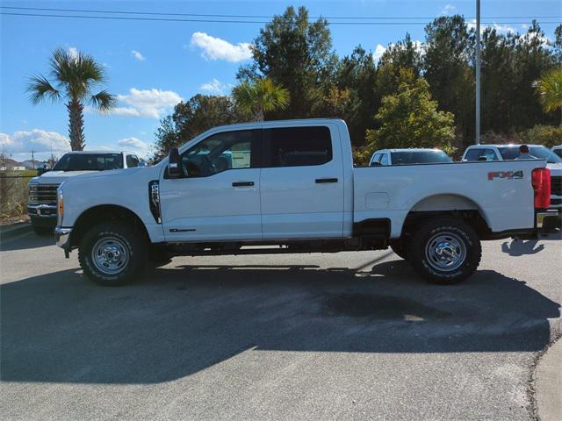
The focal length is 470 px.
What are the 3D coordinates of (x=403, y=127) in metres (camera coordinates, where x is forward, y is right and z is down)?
(22.45, 5.81, -3.93)

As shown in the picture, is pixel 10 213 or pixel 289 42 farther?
pixel 289 42

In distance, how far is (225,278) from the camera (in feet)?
23.9

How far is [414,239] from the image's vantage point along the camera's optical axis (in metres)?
6.47

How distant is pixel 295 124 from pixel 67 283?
417cm

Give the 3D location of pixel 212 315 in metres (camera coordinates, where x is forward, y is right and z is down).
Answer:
(5.48, -0.79, 1.21)

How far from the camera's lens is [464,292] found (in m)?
6.19

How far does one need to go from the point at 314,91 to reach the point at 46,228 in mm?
31065

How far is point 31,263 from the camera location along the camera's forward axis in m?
8.92

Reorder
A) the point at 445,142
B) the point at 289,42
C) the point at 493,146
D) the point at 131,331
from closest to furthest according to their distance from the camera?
the point at 131,331, the point at 493,146, the point at 445,142, the point at 289,42

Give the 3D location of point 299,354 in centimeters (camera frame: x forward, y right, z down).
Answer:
(431, 17, 131)

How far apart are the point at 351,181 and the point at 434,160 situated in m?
7.45

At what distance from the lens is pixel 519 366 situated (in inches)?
157

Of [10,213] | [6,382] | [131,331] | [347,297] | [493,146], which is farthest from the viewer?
[10,213]

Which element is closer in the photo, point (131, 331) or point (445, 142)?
point (131, 331)

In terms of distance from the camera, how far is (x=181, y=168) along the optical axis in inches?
253

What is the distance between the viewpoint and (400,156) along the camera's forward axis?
1320cm

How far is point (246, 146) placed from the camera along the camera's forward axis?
6.54m

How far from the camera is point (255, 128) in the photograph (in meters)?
6.59

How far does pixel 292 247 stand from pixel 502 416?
3.67m

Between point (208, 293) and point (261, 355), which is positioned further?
point (208, 293)

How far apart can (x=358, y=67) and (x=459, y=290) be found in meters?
42.6

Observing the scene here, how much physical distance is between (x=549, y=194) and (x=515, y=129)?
39.0m
